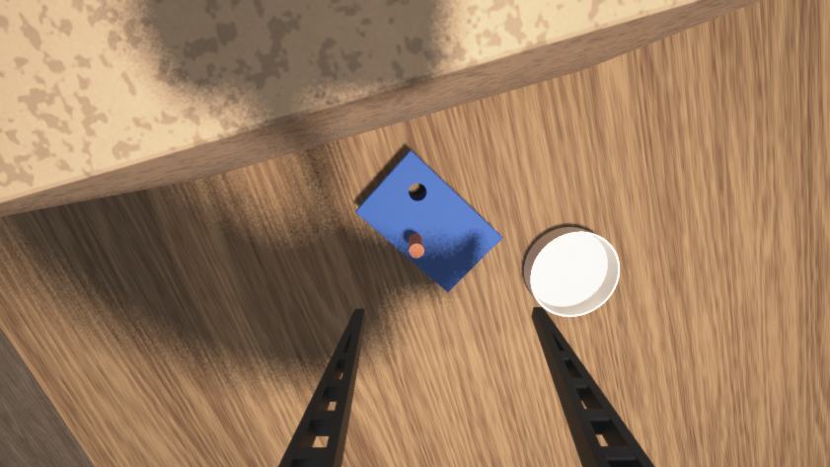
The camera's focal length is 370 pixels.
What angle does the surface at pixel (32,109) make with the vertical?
90 degrees.
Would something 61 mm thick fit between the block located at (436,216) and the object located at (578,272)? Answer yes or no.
No.
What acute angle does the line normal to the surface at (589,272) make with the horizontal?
90 degrees.
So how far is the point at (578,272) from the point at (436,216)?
109 mm.
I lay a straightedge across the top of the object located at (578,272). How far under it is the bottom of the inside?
12 mm.
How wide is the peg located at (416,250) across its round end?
8 mm.
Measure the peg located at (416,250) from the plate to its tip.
22 mm.
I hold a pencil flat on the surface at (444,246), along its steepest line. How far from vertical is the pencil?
90 degrees.
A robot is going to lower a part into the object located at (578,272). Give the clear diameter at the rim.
56 mm.
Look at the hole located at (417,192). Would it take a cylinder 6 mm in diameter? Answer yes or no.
Yes.
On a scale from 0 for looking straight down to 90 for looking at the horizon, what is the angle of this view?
14 degrees.
